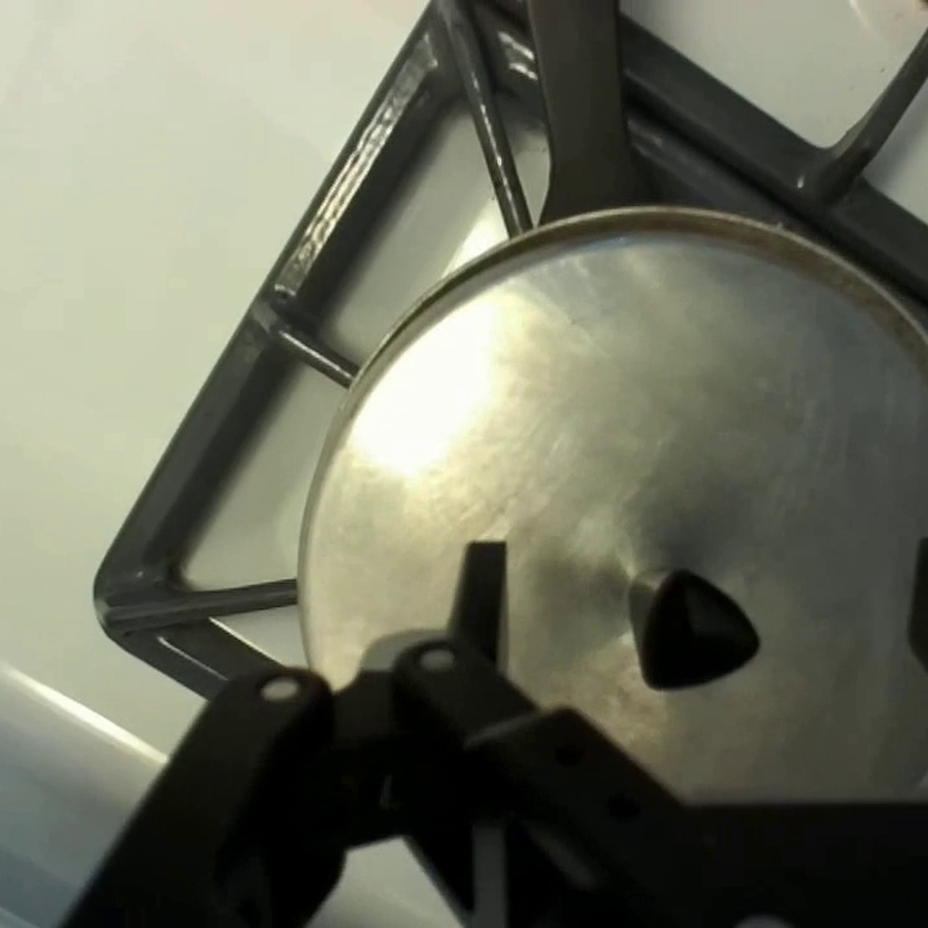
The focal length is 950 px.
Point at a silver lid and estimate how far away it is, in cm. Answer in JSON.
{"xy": [692, 387], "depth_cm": 19.9}
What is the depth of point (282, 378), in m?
0.304
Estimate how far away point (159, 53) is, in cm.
28.6
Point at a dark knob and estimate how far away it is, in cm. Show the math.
Location: (699, 630)
Edge pixels: (682, 570), (706, 684)
Size in the image = √((706 − 682)² + (684 − 570)²) = 116 px
Actual size ≈ 2.1 cm
Depth = focal length × actual size / size in the image = 950 × 2.1 / 116 = 17.2 cm
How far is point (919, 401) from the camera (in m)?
0.204
